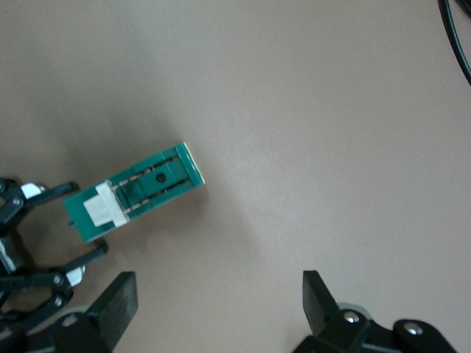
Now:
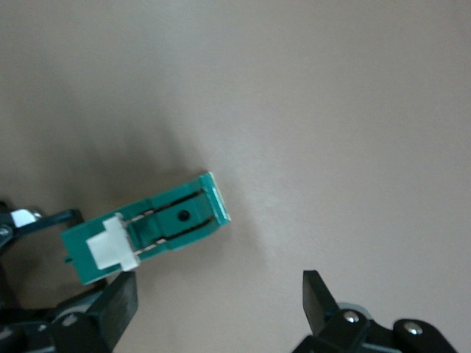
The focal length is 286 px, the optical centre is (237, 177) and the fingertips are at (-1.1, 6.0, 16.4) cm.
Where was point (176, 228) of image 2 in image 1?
[156, 188]
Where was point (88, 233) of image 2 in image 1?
[85, 199]
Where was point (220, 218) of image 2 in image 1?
[194, 179]
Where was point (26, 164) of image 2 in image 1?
[28, 147]
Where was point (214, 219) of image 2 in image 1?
[189, 180]
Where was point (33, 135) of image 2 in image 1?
[33, 121]
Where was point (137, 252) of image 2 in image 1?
[126, 211]
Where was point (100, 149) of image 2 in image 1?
[91, 130]
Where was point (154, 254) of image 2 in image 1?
[141, 213]
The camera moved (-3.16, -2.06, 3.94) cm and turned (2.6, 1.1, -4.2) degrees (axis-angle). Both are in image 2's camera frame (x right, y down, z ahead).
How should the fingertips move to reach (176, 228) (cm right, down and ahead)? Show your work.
Same point in image 1: (156, 188)
Lens distortion: small
Without the rotation = (156, 188) rotated by (-2.6, -1.1, 4.2) degrees = (149, 195)
Parallax in y = 195 - 228 = -33 px
Pixels from centre = 195 - 177 = 18 px
Depth = (focal length * move down - pixels from centre * move ahead) / parallax = (286 * (-2.06) - 18 * 3.94) / (-33) = (-589.16 - 70.92) / (-33) = -660.08 / (-33) = 20.0 cm
Right of the camera = (x - centre x) * depth / focal length = (176 - 237) * 20.0 / 286 = -4.3 cm
Down from the camera = (y - centre y) * depth / focal length = (228 - 177) * 20.0 / 286 = 3.6 cm
Offset = (right, down, depth) - fingertips = (-4.3, 3.6, 20.0) - (-1.1, 6.0, 16.4) = (-3.2, -2.4, 3.6) cm
Between the fingers? no
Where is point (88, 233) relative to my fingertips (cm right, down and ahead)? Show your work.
Same point in image 1: (85, 199)
Lens distortion: small
Without the rotation = (85, 199) rotated by (-2.6, -1.1, 4.2) degrees = (76, 201)
Parallax in y = 201 - 233 = -32 px
Pixels from centre = 201 - 177 = 24 px
Depth = (focal length * move down - pixels from centre * move ahead) / parallax = (286 * (-2.06) - 24 * 3.94) / (-32) = (-589.16 - 94.56) / (-32) = -683.72 / (-32) = 21.4 cm
Right of the camera = (x - centre x) * depth / focal length = (88 - 237) * 21.4 / 286 = -11.1 cm
Down from the camera = (y - centre y) * depth / focal length = (233 - 177) * 21.4 / 286 = 4.2 cm
Offset = (right, down, depth) - fingertips = (-11.1, 4.2, 21.4) - (-1.1, 6.0, 16.4) = (-10.0, -1.8, 5.0) cm
Between the fingers? no
